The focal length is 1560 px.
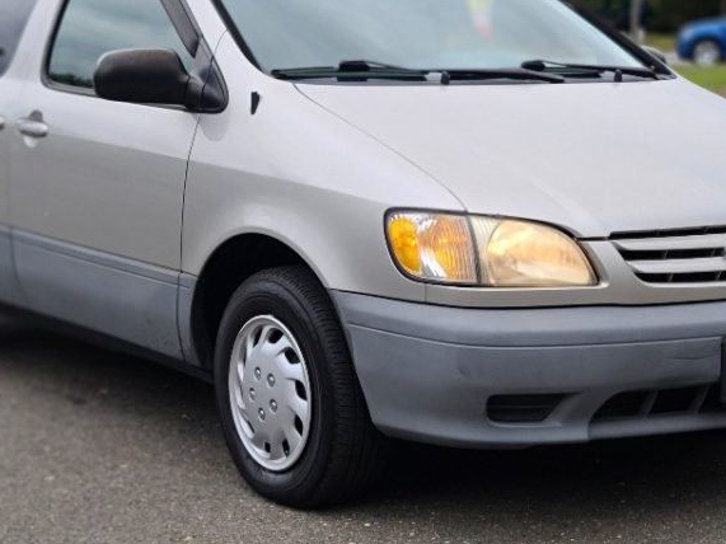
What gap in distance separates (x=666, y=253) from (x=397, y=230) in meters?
0.69

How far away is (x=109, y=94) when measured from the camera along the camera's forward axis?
4.59 m

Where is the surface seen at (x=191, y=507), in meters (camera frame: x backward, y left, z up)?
(-4.40, 0.48, -0.66)

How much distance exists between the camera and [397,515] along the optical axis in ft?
14.1

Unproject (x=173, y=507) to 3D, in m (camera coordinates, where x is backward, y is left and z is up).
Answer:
(-4.40, 0.53, -0.66)

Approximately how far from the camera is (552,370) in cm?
384

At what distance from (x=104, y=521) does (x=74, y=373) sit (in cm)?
195

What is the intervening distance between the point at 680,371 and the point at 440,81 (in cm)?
123

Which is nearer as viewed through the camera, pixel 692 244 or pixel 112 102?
pixel 692 244

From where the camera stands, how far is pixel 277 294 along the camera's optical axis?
4.26 metres

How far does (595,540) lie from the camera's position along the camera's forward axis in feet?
13.3

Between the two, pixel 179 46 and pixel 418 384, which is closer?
pixel 418 384

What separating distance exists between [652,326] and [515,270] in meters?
0.36

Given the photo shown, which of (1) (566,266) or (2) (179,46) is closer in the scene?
(1) (566,266)

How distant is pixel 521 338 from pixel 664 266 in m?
0.43

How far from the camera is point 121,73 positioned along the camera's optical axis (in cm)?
454

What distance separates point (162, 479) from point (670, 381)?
1.60 m

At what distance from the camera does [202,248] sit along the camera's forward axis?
15.0 ft

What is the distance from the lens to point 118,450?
5016mm

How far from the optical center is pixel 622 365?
152 inches

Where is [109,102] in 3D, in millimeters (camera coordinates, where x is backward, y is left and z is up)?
(-5010, 817, 548)
